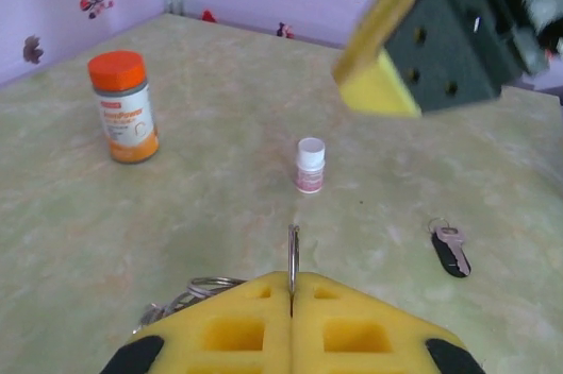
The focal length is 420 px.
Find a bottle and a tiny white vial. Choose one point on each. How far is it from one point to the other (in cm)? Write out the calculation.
Bottle: at (115, 71), depth ≈ 38.8 cm
Tiny white vial: at (310, 148), depth ≈ 39.7 cm
Offset across the image ≈ 19.5 cm
Depth offset = 39.7 - 38.8 = 0.9 cm
Distance = √(offset across the image² + depth offset²) = √(19.5² + 0.9²) = 19.5 cm
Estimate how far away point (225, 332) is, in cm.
7.2
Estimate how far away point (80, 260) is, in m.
0.342
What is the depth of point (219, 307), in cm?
7.4
